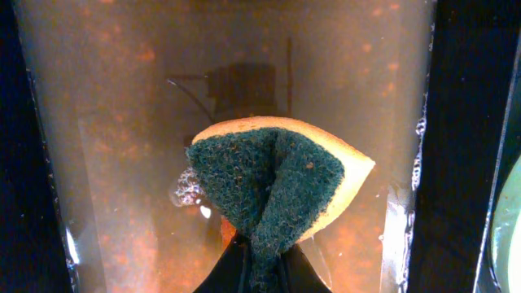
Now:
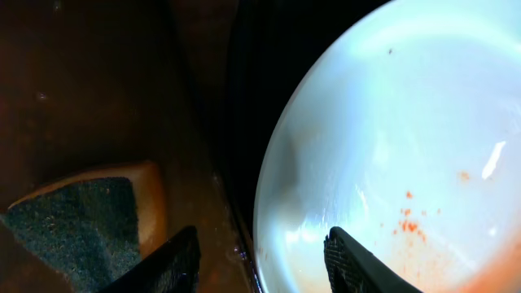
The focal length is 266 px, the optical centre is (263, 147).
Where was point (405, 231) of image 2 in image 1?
out of view
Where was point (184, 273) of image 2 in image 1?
on the gripper
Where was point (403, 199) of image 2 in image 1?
out of view
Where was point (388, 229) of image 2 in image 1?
out of view
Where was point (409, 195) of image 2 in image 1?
out of view
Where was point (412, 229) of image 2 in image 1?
out of view
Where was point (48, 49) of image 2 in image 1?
out of view
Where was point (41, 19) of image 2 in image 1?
out of view
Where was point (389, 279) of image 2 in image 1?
on the gripper
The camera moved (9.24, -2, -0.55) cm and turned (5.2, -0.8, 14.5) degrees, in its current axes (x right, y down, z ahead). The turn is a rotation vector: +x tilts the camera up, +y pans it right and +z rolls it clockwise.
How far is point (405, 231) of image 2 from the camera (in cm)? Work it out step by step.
In image 1: out of view, so can't triangulate
Depth ~ 13.9 cm
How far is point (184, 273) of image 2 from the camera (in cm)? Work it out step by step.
In image 1: it moves with the camera, so can't triangulate
Depth ~ 8.1 cm
